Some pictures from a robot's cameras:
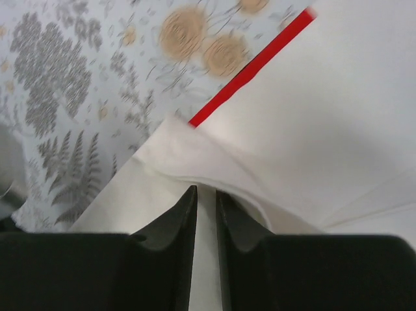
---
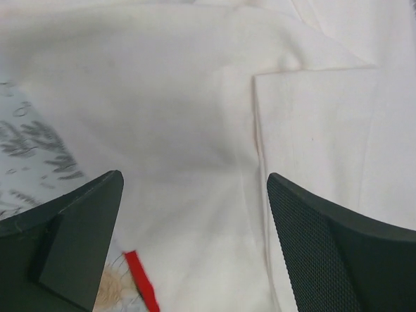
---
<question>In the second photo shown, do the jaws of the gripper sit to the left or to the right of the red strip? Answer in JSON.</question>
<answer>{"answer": "right"}</answer>
